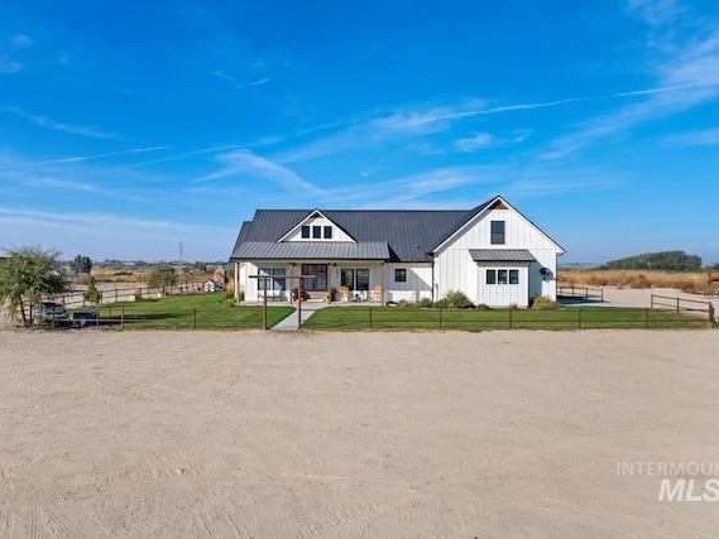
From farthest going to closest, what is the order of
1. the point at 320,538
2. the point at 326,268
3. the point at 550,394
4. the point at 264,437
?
the point at 326,268
the point at 550,394
the point at 264,437
the point at 320,538

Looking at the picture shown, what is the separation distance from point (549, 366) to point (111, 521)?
11494mm

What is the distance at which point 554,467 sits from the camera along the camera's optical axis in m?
6.70

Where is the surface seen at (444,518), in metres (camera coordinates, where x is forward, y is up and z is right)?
(5.46, -3.06, 1.04)

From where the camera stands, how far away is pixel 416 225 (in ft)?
120

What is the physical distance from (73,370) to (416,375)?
9.70 m

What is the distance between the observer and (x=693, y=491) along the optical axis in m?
6.04

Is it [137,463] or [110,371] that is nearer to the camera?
[137,463]

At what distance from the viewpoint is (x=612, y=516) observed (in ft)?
17.9

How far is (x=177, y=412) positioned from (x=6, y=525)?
390 centimetres

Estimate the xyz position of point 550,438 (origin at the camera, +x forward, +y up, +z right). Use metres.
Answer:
(7.76, -2.98, 3.36)

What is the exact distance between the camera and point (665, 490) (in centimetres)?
608

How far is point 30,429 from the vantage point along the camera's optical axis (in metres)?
8.27

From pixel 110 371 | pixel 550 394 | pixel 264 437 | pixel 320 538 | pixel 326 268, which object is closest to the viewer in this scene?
pixel 320 538

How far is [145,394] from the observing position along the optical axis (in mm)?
10431

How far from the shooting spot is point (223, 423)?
28.2 ft

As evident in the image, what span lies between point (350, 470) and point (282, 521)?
147cm

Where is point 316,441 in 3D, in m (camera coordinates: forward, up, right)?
(7.71, -2.97, -0.74)

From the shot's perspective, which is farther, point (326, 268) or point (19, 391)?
point (326, 268)

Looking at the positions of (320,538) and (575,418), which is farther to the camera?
(575,418)

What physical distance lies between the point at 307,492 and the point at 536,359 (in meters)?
10.2

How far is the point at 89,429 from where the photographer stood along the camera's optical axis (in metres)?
8.26

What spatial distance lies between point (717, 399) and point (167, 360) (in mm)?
14613
